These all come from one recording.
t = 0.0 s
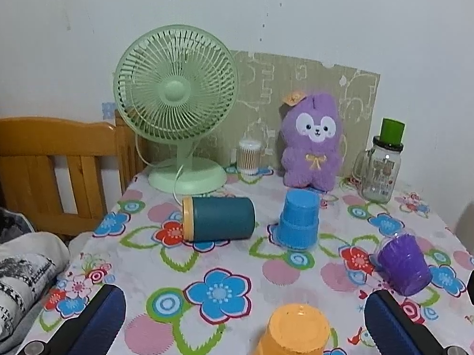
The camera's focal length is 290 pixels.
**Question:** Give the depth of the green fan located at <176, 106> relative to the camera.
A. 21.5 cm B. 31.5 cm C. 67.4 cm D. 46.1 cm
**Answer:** D

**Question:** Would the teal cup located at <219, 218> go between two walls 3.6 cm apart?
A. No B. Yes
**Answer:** A

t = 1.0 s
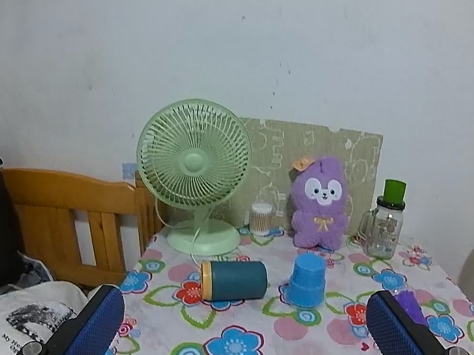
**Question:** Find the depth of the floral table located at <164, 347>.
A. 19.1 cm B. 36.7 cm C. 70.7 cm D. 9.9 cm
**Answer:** B

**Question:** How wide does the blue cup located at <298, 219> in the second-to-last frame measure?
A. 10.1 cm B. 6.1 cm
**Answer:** B

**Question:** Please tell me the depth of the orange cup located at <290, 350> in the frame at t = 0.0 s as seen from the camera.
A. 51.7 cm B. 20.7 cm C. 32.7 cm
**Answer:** B

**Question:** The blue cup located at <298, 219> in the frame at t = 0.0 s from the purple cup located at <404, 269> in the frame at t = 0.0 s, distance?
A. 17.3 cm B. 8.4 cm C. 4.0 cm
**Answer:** A

